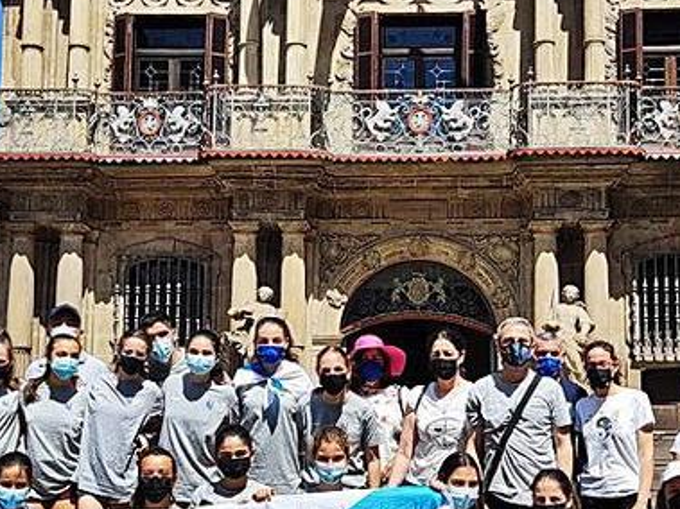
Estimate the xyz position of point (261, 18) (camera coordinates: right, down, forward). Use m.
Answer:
(-1.30, -3.90, 20.52)

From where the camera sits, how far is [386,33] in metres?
21.1

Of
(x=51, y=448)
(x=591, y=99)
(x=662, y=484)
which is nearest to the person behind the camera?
(x=662, y=484)

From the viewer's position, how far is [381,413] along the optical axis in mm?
8009

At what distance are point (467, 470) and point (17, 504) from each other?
2460 mm

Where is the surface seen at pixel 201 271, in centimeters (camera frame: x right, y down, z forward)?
(-228, 29, 2039)

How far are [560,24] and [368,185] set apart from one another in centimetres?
413

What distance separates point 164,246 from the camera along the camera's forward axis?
2053cm

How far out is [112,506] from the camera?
25.0 ft

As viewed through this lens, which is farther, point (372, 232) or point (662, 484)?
point (372, 232)

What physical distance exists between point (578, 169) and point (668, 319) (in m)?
2.93

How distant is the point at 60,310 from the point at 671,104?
13800 mm

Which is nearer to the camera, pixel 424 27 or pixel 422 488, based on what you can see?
pixel 422 488

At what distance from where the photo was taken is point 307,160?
19215mm

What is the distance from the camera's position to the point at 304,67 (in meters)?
20.0

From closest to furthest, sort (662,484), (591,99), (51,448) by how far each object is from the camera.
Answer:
(662,484), (51,448), (591,99)

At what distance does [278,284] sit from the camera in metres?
19.8

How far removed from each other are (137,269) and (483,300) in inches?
228

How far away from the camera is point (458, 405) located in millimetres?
7402

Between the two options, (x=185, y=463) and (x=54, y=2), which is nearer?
(x=185, y=463)

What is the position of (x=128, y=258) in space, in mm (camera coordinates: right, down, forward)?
(-3524, 79, 20559)

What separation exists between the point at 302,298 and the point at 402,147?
9.58 feet

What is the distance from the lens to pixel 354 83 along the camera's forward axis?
2065 cm
